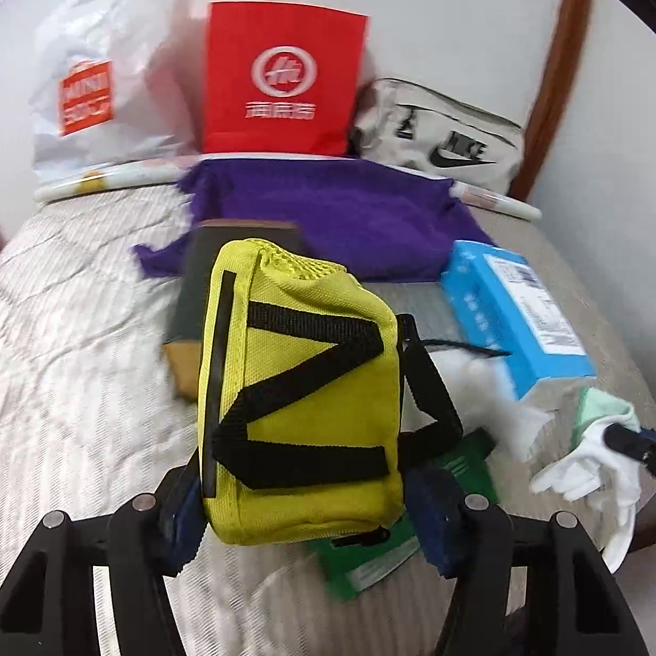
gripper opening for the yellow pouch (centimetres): 6
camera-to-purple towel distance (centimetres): 37
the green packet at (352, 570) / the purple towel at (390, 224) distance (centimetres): 36
